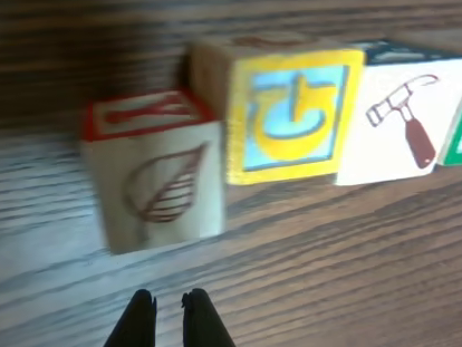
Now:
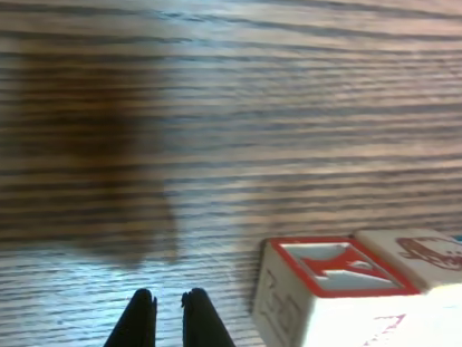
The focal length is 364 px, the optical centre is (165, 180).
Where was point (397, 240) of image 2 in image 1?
[234, 38]
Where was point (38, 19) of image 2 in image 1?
out of view
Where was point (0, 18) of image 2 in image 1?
out of view
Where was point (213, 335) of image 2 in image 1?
on the gripper
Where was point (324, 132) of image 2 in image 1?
out of view
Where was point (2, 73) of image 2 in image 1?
out of view
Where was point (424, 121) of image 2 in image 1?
out of view
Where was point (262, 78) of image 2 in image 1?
out of view
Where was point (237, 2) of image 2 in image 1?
out of view
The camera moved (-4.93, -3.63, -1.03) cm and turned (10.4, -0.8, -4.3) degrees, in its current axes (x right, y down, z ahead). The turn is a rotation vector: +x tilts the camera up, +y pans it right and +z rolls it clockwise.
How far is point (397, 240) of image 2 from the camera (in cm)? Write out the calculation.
Same point in image 1: (234, 38)
Lens distortion: small
With the camera's turn undone = (234, 38) rotated by (-10.4, 0.8, 4.3) degrees = (243, 115)
Shift in x = 243 - 397 = -154 px
Pixels from centre = 243 - 165 = 78 px
Depth = (focal length × move right - pixels from centre × move ahead) / shift = (364 × (-4.93) - 78 × (-1.03)) / (-154) = (-1794.52 - (-80.34)) / (-154) = -1714.18 / (-154) = 11.1 cm
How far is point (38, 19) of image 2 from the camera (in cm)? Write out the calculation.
Same point in image 1: out of view, so can't triangulate
Depth ≈ 8.2 cm
